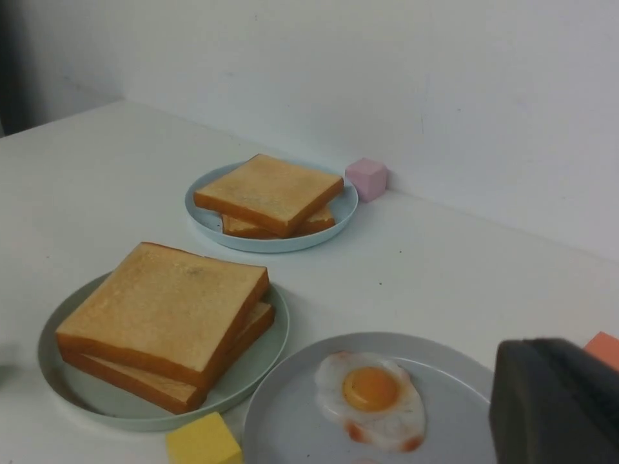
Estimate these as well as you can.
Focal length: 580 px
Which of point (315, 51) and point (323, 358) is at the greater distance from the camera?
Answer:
point (315, 51)
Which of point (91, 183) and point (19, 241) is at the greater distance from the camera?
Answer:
point (91, 183)
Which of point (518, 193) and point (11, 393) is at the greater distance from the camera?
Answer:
point (518, 193)
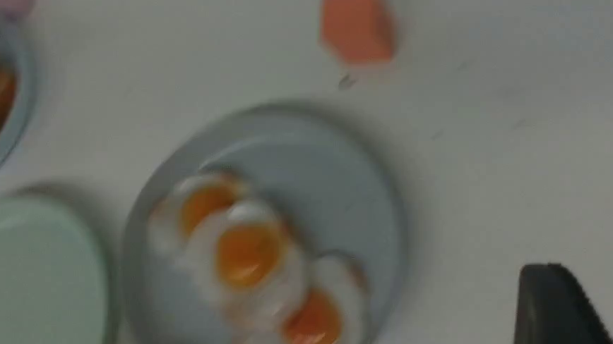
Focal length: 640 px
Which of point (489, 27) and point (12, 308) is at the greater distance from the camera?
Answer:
point (12, 308)
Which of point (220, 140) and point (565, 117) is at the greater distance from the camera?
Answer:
point (220, 140)
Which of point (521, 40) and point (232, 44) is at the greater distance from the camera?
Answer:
point (232, 44)
